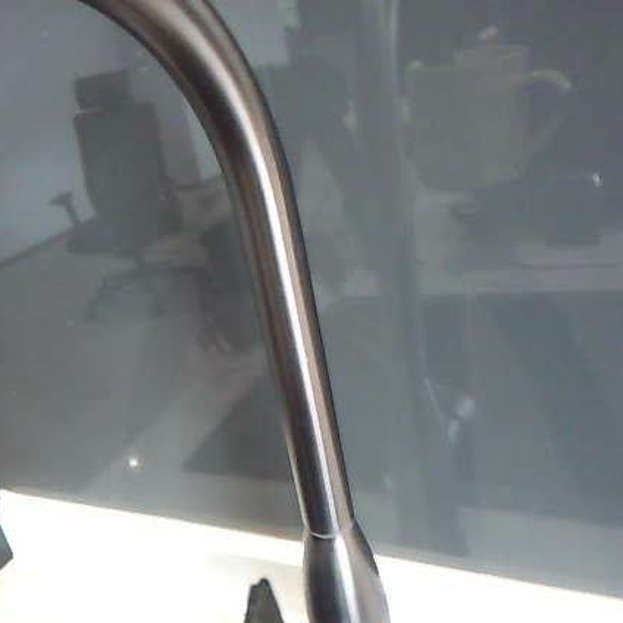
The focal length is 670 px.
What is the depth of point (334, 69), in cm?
28.5
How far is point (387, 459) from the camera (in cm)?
37.0
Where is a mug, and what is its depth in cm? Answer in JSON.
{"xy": [472, 135], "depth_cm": 27.5}
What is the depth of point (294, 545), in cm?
43.1
